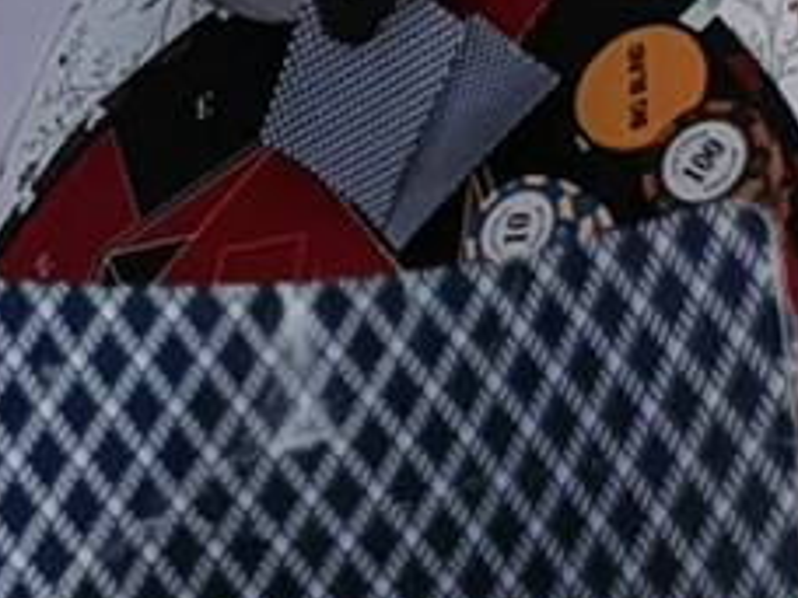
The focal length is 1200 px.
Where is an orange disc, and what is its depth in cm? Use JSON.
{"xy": [645, 82], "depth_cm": 38.6}
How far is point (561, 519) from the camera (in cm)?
6.4
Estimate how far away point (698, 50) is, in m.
0.378
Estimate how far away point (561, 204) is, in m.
0.382
